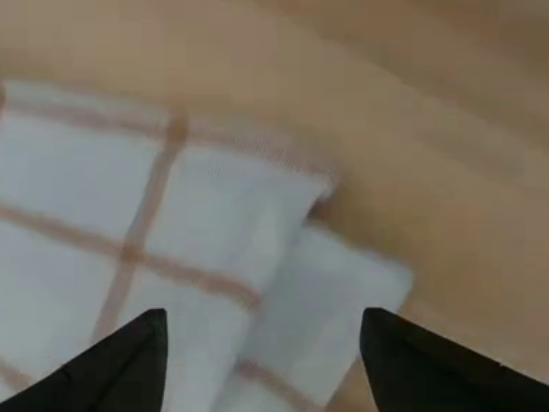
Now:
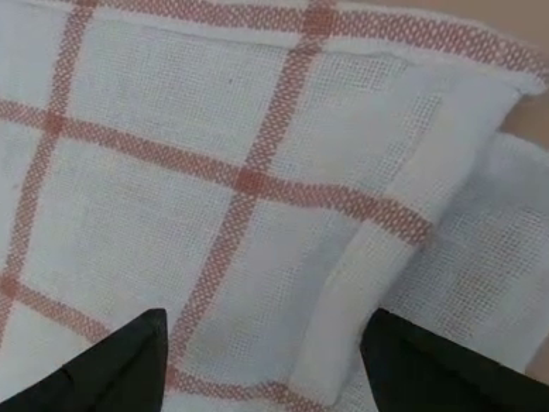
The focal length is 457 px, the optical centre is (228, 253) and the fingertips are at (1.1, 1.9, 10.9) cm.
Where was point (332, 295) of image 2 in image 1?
[199, 345]
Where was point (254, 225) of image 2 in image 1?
[135, 289]
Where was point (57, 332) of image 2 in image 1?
out of view
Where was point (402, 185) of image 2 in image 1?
[242, 261]
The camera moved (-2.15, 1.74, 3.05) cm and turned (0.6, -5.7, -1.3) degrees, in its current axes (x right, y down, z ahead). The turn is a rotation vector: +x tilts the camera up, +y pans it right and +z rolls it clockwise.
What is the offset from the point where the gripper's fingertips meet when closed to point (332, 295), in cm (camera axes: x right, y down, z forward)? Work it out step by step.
Same point in image 1: (199, 345)
Lens distortion: small
With the camera's turn undone = (199, 345) rotated by (-0.6, 5.7, 1.3) degrees = (242, 350)
Shift in x = 242 - 332 = -90 px
Pixels from centre = 242 - 228 = 14 px
Depth = (focal length * move right - pixels from centre * move ahead) / shift = (457 * (-2.15) - 14 * 3.05) / (-90) = (-982.55 - 42.7) / (-90) = -1025.25 / (-90) = 11.4 cm
Right of the camera = (x - centre x) * depth / focal length = (332 - 228) * 11.4 / 457 = 2.6 cm
Down from the camera = (y - centre y) * depth / focal length = (295 - 253) * 11.4 / 457 = 1.0 cm
Offset = (right, down, depth) - fingertips = (2.6, 1.0, 11.4) - (1.1, 1.9, 10.9) = (1.5, -0.9, 0.5) cm
Is that point where the fingertips would close? maybe
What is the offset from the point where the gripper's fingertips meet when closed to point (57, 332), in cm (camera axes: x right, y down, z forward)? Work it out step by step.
Same point in image 1: out of view, so can't triangulate
Depth: about 14.4 cm
Right of the camera = (x - centre x) * depth / focal length = (57 - 228) * 14.4 / 457 = -5.4 cm
Down from the camera = (y - centre y) * depth / focal length = (332 - 253) * 14.4 / 457 = 2.5 cm
Offset = (right, down, depth) - fingertips = (-5.4, 2.5, 14.4) - (1.1, 1.9, 10.9) = (-6.5, 0.6, 3.5) cm
Is that point where the fingertips would close? no
